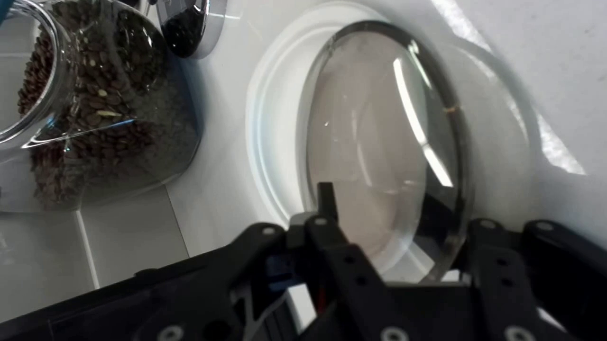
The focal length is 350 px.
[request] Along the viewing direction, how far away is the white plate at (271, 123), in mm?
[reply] 259
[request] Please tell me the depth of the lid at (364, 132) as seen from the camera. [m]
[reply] 0.183
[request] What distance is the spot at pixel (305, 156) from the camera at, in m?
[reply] 0.221
